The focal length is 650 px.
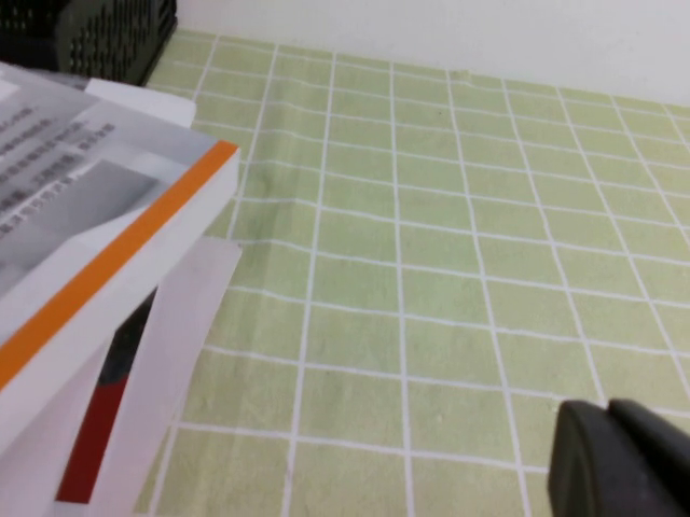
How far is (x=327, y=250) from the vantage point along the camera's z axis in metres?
0.337

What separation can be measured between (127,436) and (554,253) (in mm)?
248

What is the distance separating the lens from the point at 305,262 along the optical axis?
32.8 centimetres

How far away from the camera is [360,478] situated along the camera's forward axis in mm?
246

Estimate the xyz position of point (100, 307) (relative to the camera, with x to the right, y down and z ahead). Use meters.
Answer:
(-0.056, 0.010, 0.156)

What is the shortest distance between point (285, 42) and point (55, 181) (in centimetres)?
35.1

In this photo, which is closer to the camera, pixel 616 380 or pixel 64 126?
pixel 64 126

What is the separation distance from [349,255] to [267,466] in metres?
0.127

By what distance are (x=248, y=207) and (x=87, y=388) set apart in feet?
0.612

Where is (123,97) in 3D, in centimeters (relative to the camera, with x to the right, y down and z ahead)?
(-8.7, -6.9, 26.8)

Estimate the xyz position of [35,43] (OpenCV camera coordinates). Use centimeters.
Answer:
(-12.3, -9.1, 26.8)

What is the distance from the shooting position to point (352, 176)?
0.388m

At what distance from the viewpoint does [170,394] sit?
247mm

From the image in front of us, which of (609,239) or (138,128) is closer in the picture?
(138,128)

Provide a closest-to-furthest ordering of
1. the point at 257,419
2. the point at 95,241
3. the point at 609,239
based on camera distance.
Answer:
1. the point at 95,241
2. the point at 257,419
3. the point at 609,239

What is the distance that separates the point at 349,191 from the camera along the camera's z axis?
0.377 m

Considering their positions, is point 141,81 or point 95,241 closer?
point 95,241

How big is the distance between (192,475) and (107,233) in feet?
0.355

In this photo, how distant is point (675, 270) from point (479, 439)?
181 mm

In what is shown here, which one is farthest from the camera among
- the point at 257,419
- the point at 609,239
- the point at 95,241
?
the point at 609,239

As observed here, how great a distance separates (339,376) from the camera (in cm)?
28.0

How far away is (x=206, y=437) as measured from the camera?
0.247 metres

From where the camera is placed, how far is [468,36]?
48.9 cm
